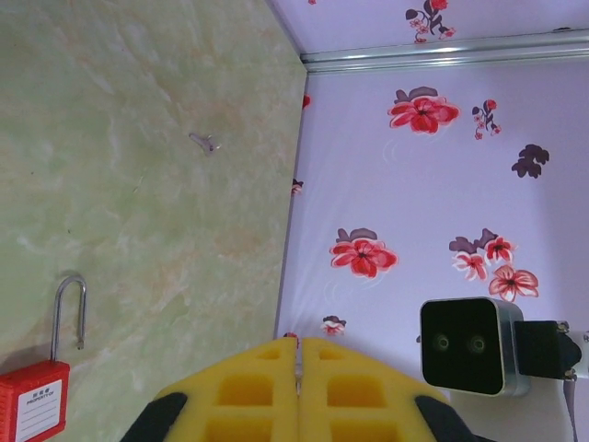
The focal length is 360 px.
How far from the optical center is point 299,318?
26.68 inches

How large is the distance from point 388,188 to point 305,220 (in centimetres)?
16.7

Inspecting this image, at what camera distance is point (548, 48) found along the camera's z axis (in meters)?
0.572

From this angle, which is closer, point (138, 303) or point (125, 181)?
point (125, 181)

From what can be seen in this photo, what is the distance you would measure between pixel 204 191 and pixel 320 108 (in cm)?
38.6

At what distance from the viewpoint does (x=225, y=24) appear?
422 millimetres

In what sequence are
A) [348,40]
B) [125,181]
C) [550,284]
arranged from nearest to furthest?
[125,181]
[550,284]
[348,40]

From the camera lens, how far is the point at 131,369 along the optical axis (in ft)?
1.072

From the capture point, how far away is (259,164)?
1.749 ft

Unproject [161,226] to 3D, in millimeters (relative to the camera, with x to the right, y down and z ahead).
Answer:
(-129, 5, 350)

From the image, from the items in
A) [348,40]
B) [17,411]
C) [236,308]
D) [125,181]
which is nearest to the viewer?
[17,411]

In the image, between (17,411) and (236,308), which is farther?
(236,308)

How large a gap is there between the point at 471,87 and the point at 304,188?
344 mm

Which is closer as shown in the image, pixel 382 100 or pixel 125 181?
pixel 125 181

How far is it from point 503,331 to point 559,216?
20.49 inches

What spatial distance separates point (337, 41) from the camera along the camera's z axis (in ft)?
2.137

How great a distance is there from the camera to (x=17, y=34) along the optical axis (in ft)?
0.717

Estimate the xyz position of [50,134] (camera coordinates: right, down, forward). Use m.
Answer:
(-0.165, -0.058, 0.241)

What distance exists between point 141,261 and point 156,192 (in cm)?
6.6

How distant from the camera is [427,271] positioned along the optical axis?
61.6cm

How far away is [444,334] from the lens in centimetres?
17.6

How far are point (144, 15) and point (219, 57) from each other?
0.116 meters

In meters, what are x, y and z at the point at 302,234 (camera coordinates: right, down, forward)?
(0.015, 0.026, 0.695)
